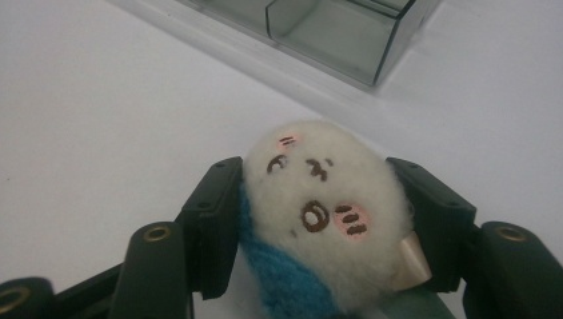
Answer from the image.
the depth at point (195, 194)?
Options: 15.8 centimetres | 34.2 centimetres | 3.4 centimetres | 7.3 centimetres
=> 7.3 centimetres
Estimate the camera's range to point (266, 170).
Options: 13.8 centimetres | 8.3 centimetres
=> 8.3 centimetres
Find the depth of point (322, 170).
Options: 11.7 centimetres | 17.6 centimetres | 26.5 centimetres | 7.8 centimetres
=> 7.8 centimetres
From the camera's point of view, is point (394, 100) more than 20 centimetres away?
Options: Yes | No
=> No
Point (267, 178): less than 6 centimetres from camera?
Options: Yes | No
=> No
